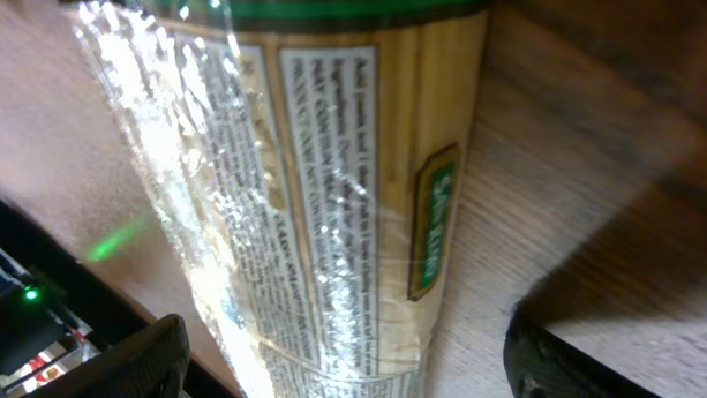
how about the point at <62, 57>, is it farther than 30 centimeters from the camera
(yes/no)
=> No
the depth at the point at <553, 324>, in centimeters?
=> 8.9 centimeters
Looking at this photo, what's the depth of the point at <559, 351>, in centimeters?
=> 7.5 centimeters
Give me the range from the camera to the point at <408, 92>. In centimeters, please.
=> 5.3 centimeters
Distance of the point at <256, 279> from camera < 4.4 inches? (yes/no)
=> Yes
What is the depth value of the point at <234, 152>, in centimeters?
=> 6.4 centimeters
